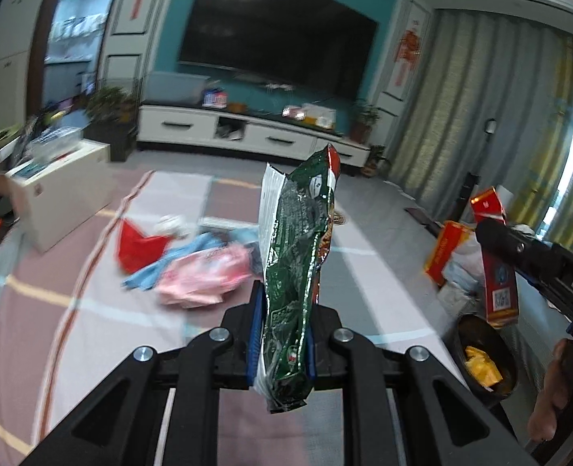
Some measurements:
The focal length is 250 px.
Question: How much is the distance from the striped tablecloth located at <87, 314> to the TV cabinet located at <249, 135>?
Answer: 185 cm

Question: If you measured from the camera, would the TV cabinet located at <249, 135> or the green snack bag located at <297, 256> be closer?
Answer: the green snack bag

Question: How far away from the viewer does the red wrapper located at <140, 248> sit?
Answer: 28 cm

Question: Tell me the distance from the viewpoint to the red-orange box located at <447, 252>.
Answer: 116 cm

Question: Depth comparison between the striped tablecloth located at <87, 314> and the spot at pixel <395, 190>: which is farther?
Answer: the spot at pixel <395, 190>

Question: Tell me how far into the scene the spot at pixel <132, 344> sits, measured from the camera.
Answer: 21 cm

